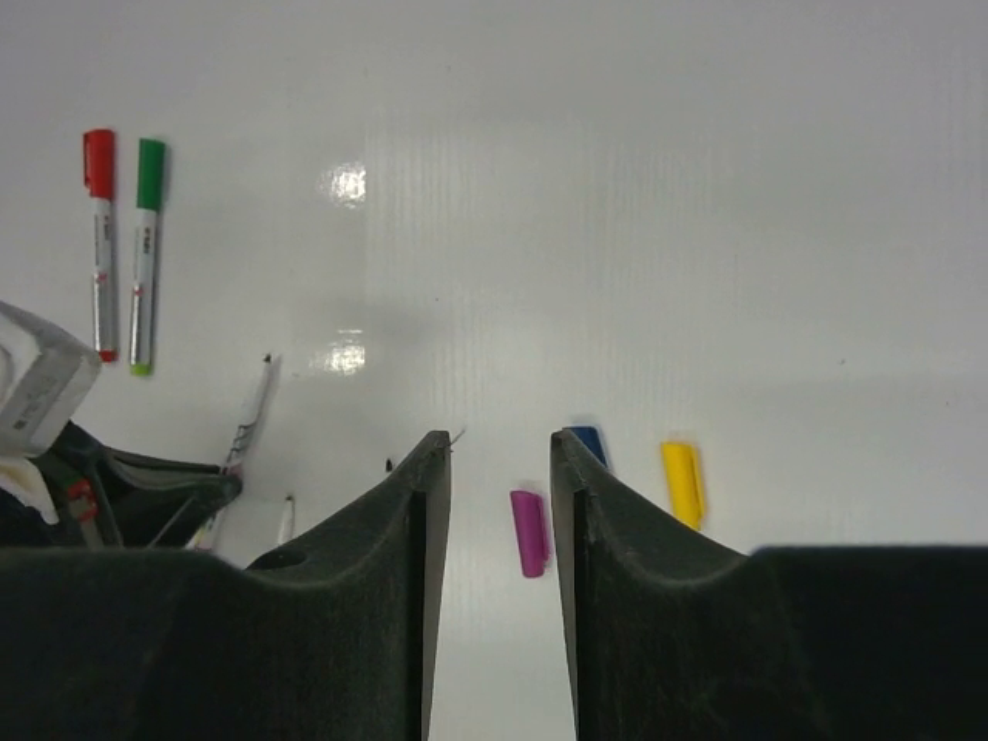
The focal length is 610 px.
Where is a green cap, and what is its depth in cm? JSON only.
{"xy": [152, 150], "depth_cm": 35.1}
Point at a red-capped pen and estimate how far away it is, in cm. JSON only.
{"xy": [98, 142], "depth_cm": 36.2}
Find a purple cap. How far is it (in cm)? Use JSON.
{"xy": [527, 505], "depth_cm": 28.9}
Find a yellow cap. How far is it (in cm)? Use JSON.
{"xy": [681, 459], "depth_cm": 26.5}
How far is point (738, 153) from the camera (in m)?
0.26
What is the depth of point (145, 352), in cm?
36.6
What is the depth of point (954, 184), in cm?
23.2
